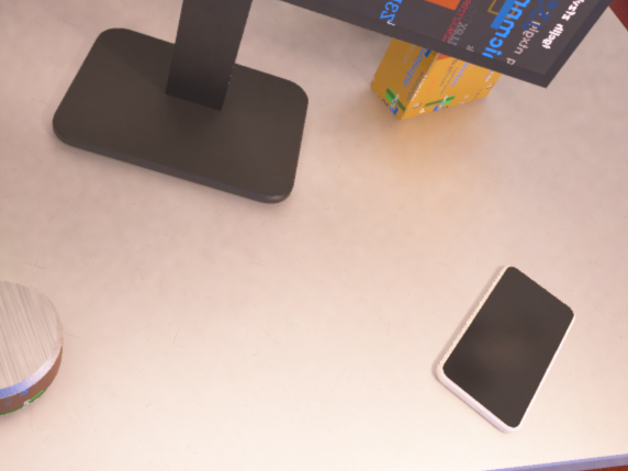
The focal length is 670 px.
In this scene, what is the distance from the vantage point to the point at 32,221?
0.507m

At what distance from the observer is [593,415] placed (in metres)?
0.567

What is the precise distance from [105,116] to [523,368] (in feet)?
1.363

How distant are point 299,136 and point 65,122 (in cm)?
21.6

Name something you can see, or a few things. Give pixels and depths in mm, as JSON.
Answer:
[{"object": "phone", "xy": [506, 348], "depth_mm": 570}]

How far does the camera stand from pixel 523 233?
67.5 cm

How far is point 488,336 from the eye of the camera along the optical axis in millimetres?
571

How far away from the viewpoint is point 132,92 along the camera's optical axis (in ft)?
1.999

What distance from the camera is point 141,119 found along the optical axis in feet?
1.945

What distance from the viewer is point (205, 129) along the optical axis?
61.1cm

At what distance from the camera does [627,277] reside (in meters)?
0.684

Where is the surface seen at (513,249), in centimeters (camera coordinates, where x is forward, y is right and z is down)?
(65.7, 19.1, 1.3)

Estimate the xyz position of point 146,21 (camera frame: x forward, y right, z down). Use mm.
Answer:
(693, -178, -227)
